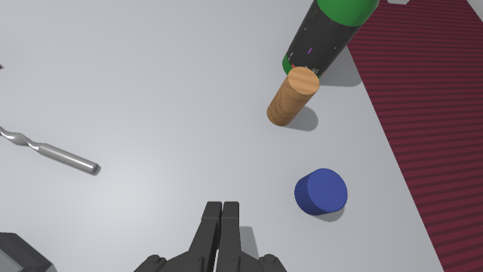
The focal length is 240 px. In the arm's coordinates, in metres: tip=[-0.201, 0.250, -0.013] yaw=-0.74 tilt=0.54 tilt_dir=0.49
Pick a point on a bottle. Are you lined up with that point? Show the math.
Bottle: pixel (326, 33)
Spot straight below the gripper: (214, 221)
Offset right in the image ~ 0.089 m
Offset up in the image ~ 0.158 m
Image right, in the arm's axes = (cos(yaw), sin(yaw)) = (cos(-0.74), sin(-0.74)) = (0.738, -0.674)
Image up, in the arm's axes = (-sin(yaw), cos(yaw)) = (0.674, 0.738)
Move = offset right * image right + offset up * image up = 0.089 * (0.738, -0.674) + 0.158 * (0.674, 0.738) = (0.172, 0.057) m
New position = tip + move = (-0.201, 0.250) + (0.172, 0.057) = (-0.029, 0.307) m
Distance to move = sqrt(0.172**2 + 0.057**2) = 0.181 m
Lined up (within 0.02 m)? 0.181 >= 0.02, so no
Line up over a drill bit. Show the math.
Drill bit: pixel (51, 152)
Spot straight below the gripper: (214, 221)
Offset right in the image ~ -0.132 m
Offset up in the image ~ 0.050 m
Image right, in the arm's axes = (cos(yaw), sin(yaw)) = (cos(-0.74), sin(-0.74)) = (0.738, -0.674)
Image up, in the arm's axes = (-sin(yaw), cos(yaw)) = (0.674, 0.738)
Move = offset right * image right + offset up * image up = -0.132 * (0.738, -0.674) + 0.050 * (0.674, 0.738) = (-0.064, 0.126) m
New position = tip + move = (-0.201, 0.250) + (-0.064, 0.126) = (-0.265, 0.376) m
Distance to move = sqrt((-0.064)**2 + 0.126**2) = 0.141 m
Lined up before the move (within 0.02 m)? 0.141 >= 0.02, so no
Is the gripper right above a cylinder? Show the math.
Cylinder: pixel (321, 193)
Spot straight below the gripper: (214, 221)
Offset right in the image ~ 0.085 m
Offset up in the image ~ 0.022 m
Image right, in the arm's axes = (cos(yaw), sin(yaw)) = (cos(-0.74), sin(-0.74)) = (0.738, -0.674)
Image up, in the arm's axes = (-sin(yaw), cos(yaw)) = (0.674, 0.738)
Move = offset right * image right + offset up * image up = 0.085 * (0.738, -0.674) + 0.022 * (0.674, 0.738) = (0.078, -0.041) m
New position = tip + move = (-0.201, 0.250) + (0.078, -0.041) = (-0.123, 0.209) m
Distance to move = sqrt(0.078**2 + (-0.041)**2) = 0.088 m
Lined up (within 0.02 m)? 0.088 >= 0.02, so no
